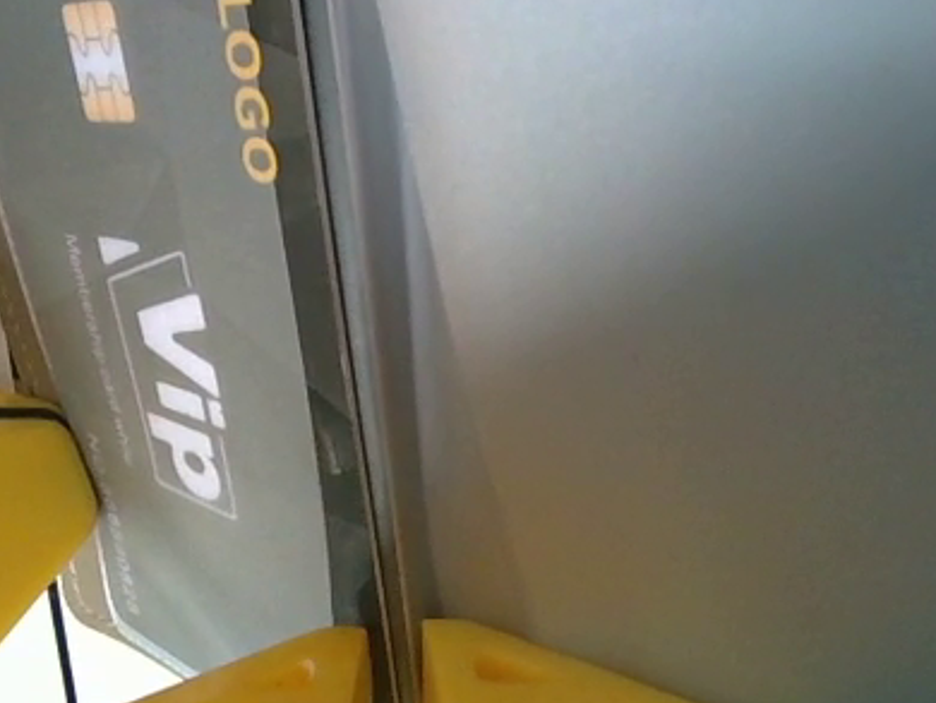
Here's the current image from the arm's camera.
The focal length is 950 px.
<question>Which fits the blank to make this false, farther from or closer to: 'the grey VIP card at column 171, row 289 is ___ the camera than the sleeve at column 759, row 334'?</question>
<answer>closer to</answer>
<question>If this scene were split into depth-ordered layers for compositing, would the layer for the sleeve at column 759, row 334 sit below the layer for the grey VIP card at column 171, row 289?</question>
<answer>no</answer>
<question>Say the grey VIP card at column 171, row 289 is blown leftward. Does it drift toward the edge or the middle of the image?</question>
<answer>the edge</answer>
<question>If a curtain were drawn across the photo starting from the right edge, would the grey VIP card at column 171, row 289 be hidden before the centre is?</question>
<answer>no</answer>
